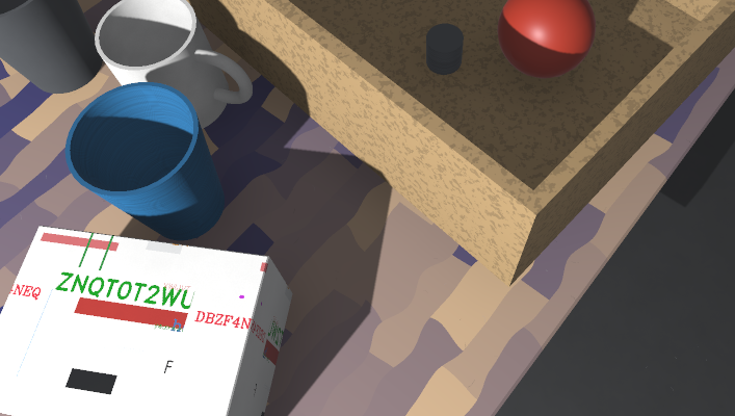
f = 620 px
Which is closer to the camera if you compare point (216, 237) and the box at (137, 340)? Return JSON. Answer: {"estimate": "box at (137, 340)"}
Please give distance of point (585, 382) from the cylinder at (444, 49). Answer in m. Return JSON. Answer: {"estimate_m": 0.914}
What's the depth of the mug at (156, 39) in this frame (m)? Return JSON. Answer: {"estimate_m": 0.506}
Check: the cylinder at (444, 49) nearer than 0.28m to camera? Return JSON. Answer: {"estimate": false}
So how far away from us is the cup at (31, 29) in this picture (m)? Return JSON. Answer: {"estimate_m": 0.463}
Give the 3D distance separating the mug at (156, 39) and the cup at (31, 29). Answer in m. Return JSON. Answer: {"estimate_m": 0.087}
